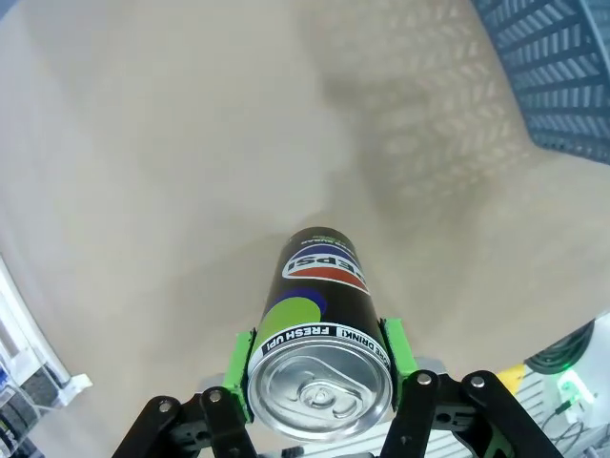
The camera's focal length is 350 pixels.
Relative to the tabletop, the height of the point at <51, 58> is 0.0 cm.
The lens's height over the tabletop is 25.6 cm.
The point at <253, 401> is 16.3 cm above the tabletop.
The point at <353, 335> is 15.5 cm above the tabletop.
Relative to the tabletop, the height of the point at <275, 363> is 16.0 cm.
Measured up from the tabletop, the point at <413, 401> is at 17.7 cm.
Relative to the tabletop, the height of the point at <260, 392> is 16.2 cm.
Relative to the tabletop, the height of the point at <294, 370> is 16.0 cm.
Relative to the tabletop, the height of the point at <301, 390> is 16.2 cm.
